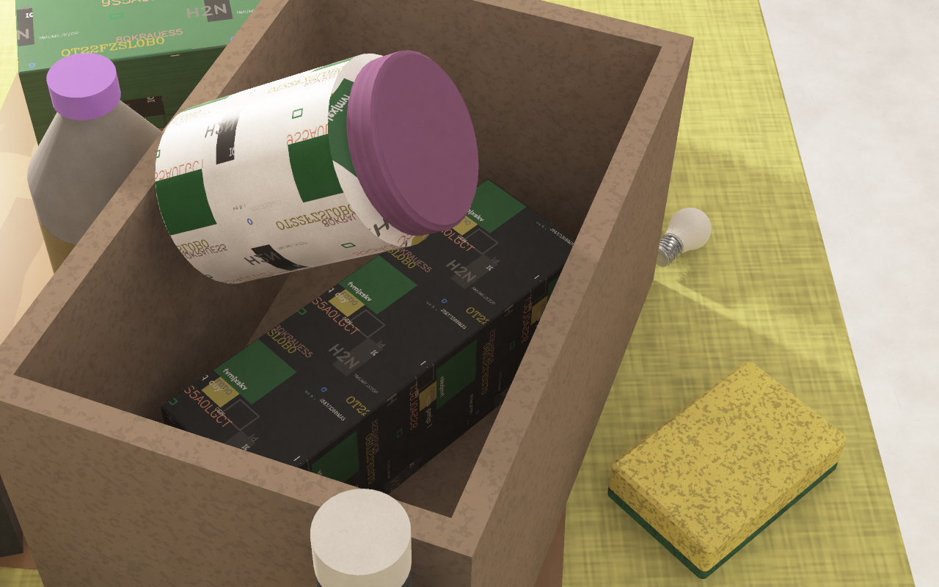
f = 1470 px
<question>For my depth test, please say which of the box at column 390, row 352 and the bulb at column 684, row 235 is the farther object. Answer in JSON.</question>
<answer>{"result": "bulb"}</answer>
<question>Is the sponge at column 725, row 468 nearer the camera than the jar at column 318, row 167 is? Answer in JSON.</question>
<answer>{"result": false}</answer>
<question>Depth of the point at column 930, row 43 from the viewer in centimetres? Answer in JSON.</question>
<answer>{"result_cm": 204.4}</answer>
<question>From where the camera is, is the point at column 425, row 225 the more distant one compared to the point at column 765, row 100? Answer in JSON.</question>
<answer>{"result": false}</answer>
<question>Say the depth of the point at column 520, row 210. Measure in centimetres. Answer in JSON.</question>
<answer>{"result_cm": 74.1}</answer>
